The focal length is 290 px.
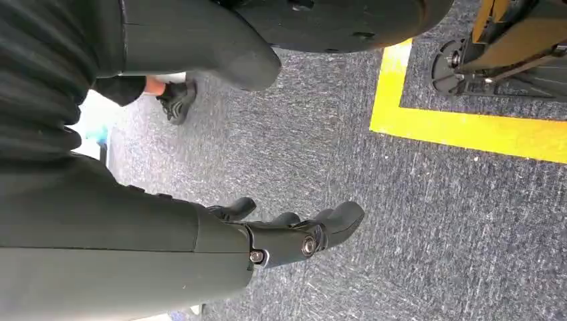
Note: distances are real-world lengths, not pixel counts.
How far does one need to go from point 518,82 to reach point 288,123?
513 mm

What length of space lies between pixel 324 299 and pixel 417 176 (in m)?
0.408

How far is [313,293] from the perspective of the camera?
0.783m

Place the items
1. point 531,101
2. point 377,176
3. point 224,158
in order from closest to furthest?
1. point 531,101
2. point 377,176
3. point 224,158

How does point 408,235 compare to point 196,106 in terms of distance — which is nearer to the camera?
point 408,235

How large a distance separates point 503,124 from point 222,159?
2.730ft

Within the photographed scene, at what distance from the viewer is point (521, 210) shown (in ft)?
1.526

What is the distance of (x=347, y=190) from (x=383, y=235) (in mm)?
127

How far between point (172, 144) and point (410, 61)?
1084mm

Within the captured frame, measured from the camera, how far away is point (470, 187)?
1.684ft

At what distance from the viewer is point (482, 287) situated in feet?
1.671

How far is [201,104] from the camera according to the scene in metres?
1.146

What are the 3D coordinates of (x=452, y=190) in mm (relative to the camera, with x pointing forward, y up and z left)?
(535, -53, -313)

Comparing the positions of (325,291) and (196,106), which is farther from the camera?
(196,106)

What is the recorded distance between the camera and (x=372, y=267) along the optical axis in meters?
0.657

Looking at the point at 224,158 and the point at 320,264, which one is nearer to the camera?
the point at 320,264

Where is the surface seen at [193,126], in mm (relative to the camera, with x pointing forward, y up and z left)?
(1198, 149, 374)

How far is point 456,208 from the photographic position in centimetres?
53.1

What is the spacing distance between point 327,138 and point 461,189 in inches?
12.40

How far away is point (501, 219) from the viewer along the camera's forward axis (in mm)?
485

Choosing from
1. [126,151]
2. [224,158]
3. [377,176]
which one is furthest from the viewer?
[126,151]

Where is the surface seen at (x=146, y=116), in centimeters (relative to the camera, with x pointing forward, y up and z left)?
(153.8, 24.5, 73.5)

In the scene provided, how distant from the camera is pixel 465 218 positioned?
1.711 feet
